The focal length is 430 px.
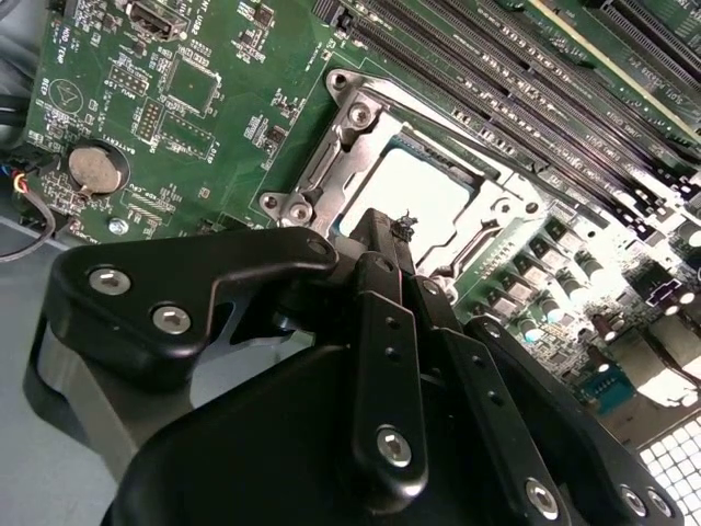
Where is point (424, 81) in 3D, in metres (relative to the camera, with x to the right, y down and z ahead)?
(0.027, -0.064, 0.153)

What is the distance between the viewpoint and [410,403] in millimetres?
72

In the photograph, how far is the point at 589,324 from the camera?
0.216 m

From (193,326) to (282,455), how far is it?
0.026 metres

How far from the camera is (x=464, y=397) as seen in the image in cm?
8.2

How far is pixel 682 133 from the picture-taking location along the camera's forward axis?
161 millimetres

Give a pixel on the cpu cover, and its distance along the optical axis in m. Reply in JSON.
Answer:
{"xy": [362, 136], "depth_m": 0.159}

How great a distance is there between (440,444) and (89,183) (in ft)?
0.550

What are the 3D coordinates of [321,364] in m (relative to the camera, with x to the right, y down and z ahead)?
(-0.005, 0.020, 0.082)

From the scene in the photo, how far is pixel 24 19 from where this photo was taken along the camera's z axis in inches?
6.33

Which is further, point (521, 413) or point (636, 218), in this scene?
point (636, 218)

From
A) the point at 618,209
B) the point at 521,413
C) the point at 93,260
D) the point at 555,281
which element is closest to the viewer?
the point at 93,260

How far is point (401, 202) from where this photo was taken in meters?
0.172

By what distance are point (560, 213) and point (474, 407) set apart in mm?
133

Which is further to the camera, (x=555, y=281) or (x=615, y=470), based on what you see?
(x=555, y=281)

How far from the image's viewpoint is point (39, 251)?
18.1cm

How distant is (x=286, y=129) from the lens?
0.546 feet

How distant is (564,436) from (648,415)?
16.6cm
